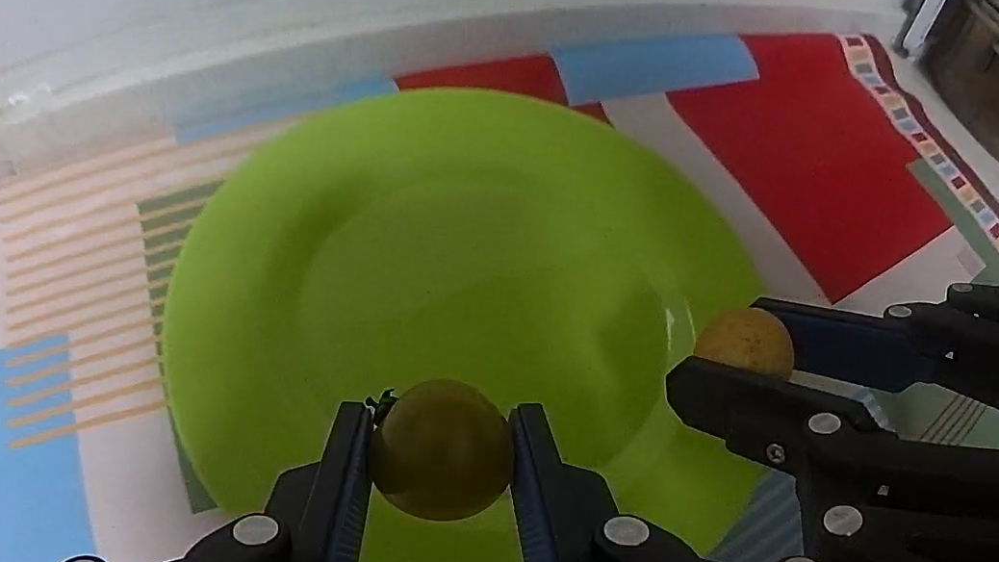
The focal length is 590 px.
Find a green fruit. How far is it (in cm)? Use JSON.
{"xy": [444, 457], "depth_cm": 10.1}
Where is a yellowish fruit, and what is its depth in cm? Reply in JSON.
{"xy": [748, 340], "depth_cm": 13.1}
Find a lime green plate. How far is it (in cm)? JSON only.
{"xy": [502, 244], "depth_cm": 23.1}
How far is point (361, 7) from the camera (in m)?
0.254
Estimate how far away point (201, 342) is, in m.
0.181
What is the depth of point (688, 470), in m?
0.173
